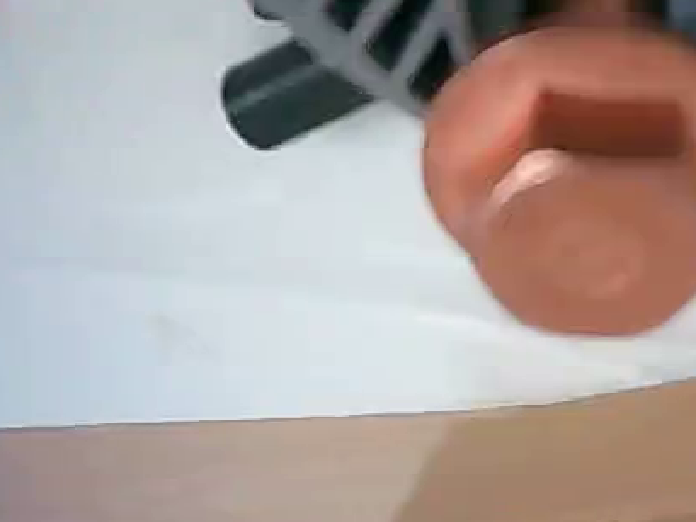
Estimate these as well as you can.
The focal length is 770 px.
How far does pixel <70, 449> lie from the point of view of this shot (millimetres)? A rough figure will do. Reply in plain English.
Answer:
The distance between the lens and pixel <70, 449> is 282 millimeters.
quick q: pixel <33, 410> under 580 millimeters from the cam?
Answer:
Yes
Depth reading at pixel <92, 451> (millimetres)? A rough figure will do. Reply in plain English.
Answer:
Seen from the camera, pixel <92, 451> lies at a depth of 282 millimeters.
